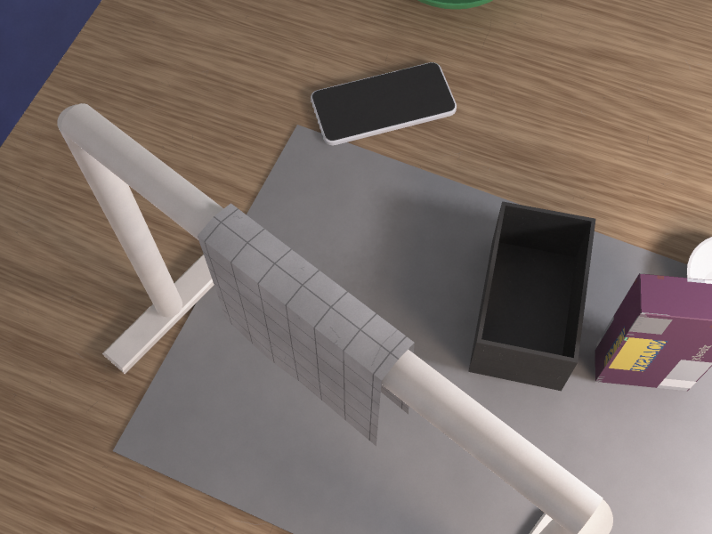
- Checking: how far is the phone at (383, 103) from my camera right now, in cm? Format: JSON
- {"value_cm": 103.4}
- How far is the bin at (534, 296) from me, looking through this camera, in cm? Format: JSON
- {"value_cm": 92.8}
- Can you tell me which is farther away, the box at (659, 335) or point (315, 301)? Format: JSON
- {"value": "box at (659, 335)"}
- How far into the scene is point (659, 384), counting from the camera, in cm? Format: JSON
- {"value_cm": 87.5}
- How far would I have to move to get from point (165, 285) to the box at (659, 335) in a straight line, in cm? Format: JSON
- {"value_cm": 45.2}
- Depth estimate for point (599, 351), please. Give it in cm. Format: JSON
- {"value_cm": 88.3}
